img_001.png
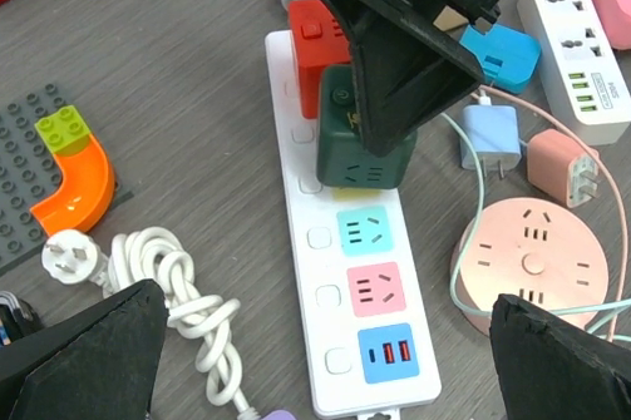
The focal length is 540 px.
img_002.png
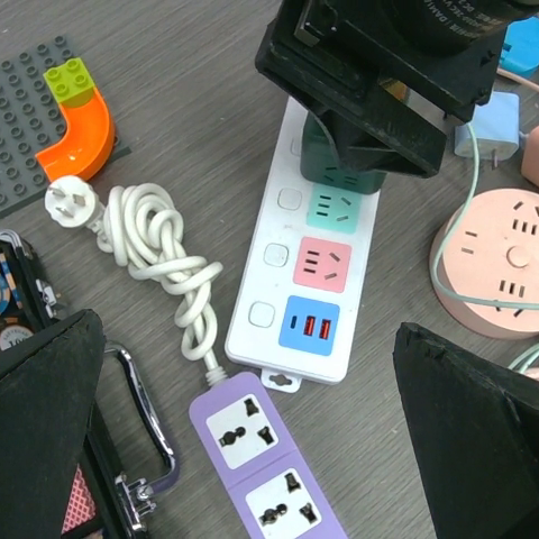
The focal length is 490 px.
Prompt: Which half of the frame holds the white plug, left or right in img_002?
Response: left

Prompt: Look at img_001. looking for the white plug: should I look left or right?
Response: left

